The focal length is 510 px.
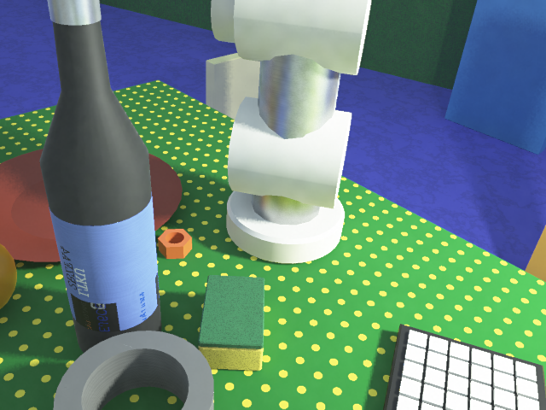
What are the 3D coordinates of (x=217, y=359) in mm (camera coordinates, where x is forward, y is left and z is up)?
(445, 48, -133)

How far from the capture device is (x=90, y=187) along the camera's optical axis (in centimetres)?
35.0

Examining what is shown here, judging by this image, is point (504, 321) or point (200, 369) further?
point (504, 321)

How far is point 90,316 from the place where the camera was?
42.0 centimetres

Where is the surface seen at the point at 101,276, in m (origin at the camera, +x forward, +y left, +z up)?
(0.394, 0.132, -0.055)

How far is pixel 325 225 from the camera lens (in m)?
0.584

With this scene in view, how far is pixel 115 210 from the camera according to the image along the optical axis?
0.367 m

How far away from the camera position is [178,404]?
423mm

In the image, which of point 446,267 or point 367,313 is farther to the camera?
point 446,267

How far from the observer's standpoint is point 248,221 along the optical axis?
579 millimetres

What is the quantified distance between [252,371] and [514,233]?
1.907 meters

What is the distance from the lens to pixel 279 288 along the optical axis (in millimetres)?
544

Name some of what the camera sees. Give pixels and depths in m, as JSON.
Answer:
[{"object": "sponge", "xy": [233, 322], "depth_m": 0.454}, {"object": "bottle", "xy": [98, 188], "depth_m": 0.351}, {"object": "nut", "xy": [175, 243], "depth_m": 0.566}]

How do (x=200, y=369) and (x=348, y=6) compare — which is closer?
(x=200, y=369)

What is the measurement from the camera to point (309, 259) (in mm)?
576

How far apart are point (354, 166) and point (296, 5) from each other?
2.038 m

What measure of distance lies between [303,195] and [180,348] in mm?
210

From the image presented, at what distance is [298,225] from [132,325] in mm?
222
